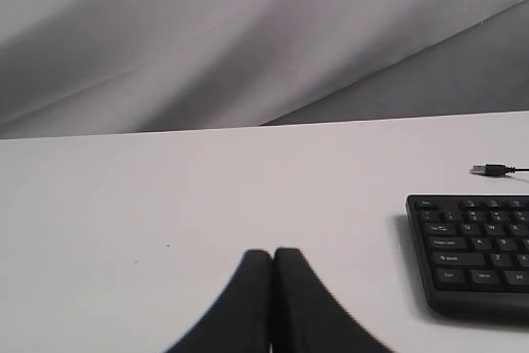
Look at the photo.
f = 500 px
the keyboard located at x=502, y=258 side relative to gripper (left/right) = right
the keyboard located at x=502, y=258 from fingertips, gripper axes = right by 16.9 cm, down by 11.7 cm, forward by 22.4 cm
